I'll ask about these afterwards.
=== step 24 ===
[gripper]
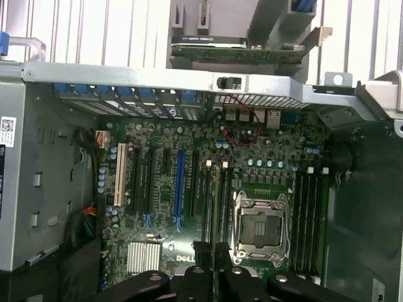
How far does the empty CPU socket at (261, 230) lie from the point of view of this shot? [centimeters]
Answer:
35.3cm.
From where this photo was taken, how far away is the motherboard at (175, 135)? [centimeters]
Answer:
36.2cm.
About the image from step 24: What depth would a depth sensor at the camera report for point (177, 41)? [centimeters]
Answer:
30.6cm.
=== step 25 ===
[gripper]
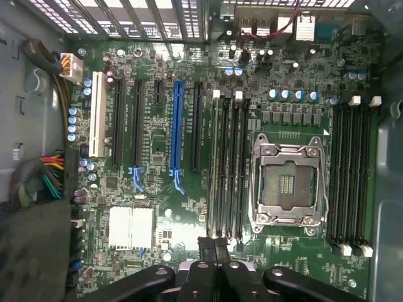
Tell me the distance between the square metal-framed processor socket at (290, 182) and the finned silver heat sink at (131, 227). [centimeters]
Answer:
16.9cm.
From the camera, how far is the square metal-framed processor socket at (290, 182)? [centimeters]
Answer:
25.4cm.
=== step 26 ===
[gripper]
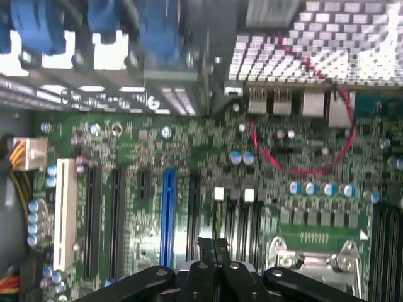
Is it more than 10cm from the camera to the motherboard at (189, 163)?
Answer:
Yes.
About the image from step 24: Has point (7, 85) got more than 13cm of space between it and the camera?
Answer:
Yes.
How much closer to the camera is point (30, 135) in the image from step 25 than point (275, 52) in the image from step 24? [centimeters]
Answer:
8.3cm.
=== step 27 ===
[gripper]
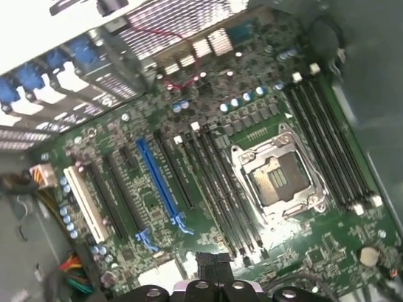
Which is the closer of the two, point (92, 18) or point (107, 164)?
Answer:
Point (92, 18).
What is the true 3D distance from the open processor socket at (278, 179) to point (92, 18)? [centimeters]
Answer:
22.9cm.
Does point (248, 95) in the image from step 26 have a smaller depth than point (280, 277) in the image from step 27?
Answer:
Yes.
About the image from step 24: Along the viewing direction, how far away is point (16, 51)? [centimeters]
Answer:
38.4cm.
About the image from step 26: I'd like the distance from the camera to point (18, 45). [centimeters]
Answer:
8.9cm.
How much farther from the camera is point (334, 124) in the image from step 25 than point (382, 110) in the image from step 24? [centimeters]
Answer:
3.9cm.
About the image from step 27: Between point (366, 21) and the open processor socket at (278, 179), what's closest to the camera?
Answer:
Point (366, 21).
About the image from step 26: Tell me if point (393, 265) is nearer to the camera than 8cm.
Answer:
No.
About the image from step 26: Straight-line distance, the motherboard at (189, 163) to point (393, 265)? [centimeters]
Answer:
17.7cm.
